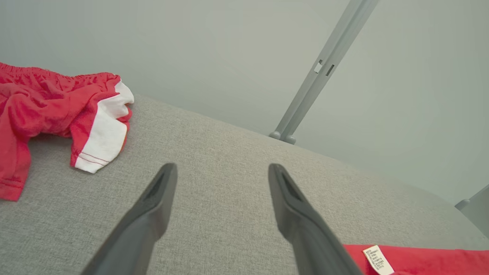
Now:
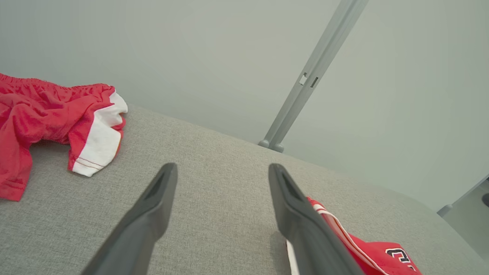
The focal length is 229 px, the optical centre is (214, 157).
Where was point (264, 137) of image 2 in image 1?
[275, 129]
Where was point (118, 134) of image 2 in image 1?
[124, 126]
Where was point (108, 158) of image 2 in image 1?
[113, 153]
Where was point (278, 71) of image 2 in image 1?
[292, 58]
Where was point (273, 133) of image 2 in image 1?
[285, 124]
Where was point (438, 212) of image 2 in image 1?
[456, 206]
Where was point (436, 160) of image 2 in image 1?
[456, 153]
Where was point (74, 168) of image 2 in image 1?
[77, 164]
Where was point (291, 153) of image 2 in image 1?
[305, 145]
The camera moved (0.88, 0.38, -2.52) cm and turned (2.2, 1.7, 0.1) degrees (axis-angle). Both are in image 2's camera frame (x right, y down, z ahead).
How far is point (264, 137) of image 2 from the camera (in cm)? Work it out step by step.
Match in image 1: (275, 129)
Lens distortion: small
With the camera's turn undone = (275, 129) rotated by (-2.2, -1.7, -0.1) degrees = (268, 138)
Shift in x = 268 - 264 = 4 px, too small to triangulate
Depth: about 83.3 cm
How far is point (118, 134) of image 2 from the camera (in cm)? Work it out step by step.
Match in image 1: (124, 126)
Lens distortion: small
With the camera's turn undone = (124, 126) rotated by (-2.2, -1.7, -0.1) degrees = (116, 135)
Shift in x = 116 - 118 = -2 px, too small to triangulate
Depth: about 29.4 cm
